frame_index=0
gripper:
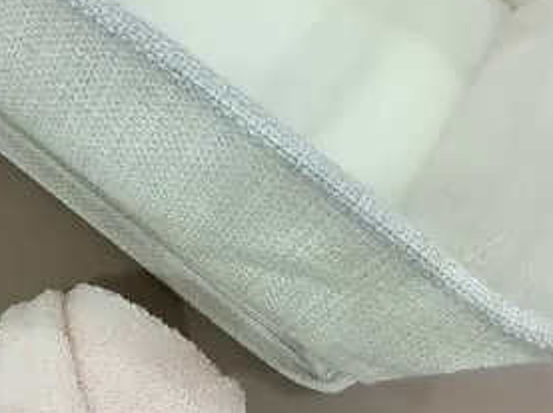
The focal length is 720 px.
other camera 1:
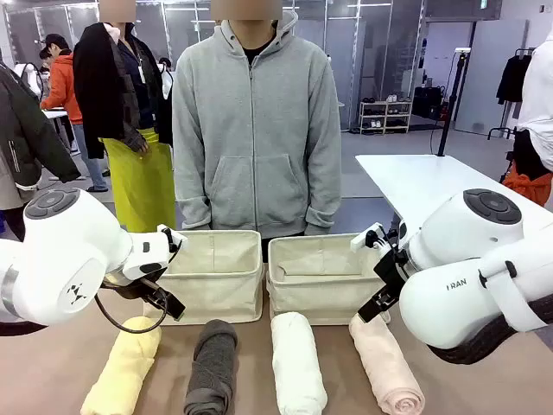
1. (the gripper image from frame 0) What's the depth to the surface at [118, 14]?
12.9 cm
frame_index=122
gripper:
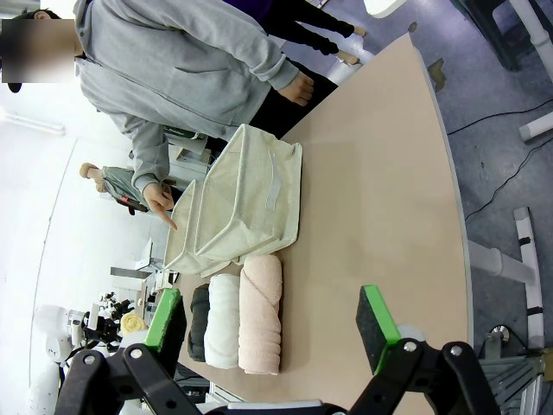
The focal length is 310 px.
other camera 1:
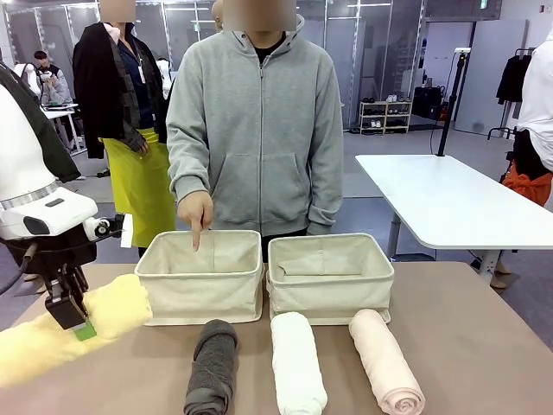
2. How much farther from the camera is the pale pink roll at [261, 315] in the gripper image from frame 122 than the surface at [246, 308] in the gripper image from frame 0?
31.1 cm
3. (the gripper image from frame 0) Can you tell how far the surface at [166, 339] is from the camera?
18.7 cm
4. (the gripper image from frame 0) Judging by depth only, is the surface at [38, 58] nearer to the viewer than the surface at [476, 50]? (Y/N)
Y
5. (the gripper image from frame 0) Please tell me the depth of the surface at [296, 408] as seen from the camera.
25.3 cm
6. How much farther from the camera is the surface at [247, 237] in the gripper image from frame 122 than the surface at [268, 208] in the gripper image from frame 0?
40.5 cm
